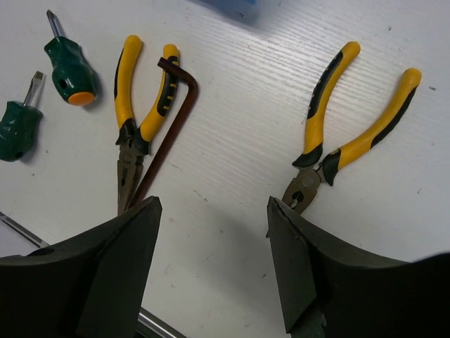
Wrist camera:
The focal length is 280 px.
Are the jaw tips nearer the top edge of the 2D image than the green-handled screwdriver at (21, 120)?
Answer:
No.
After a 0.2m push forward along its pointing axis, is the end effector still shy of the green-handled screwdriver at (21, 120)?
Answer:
No.
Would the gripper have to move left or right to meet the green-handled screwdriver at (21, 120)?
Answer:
Left.
